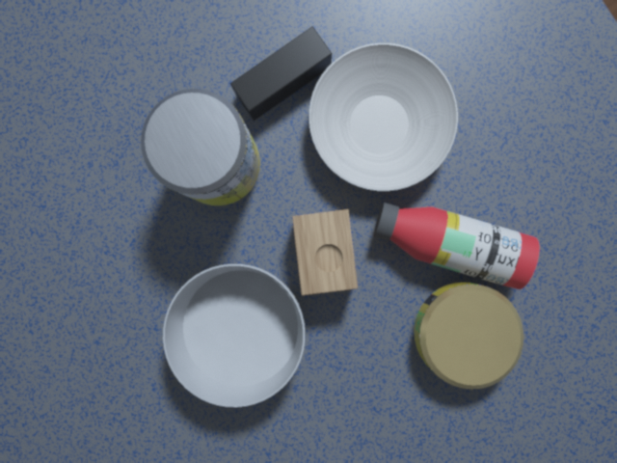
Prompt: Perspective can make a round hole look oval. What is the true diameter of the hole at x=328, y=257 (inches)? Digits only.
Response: 1

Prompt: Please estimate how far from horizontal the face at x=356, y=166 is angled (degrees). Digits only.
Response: 39

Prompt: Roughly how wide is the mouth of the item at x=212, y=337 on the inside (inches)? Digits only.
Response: 4

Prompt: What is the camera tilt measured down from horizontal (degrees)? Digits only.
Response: 88

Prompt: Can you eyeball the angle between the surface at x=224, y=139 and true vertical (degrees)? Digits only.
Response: 90

